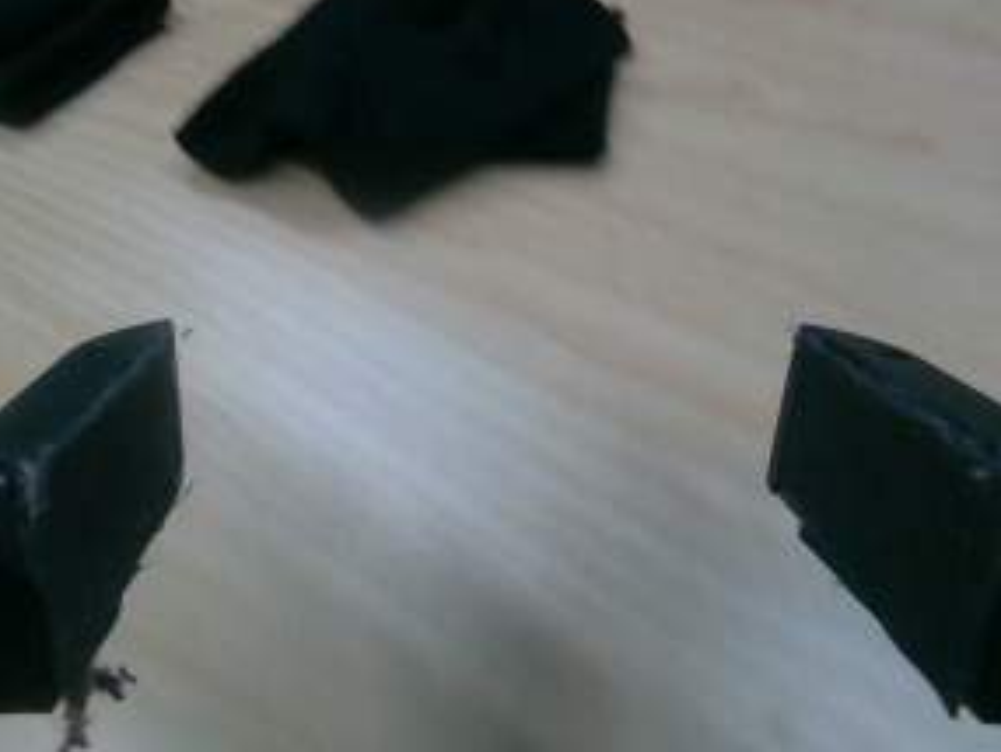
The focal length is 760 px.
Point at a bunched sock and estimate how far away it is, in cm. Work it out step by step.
Position in the image: (414, 71)
Edges: (176, 138), (620, 21)
Size in pixels = sqrt((620 - 176)^2 + (138 - 21)^2) = 459 px
Actual size ≈ 12.8 cm
Depth = focal length * actual size / size in pixels = 760 * 12.8 / 459 = 21.2 cm
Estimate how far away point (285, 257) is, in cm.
19.2
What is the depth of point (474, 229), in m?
0.195
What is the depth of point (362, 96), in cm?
19.5
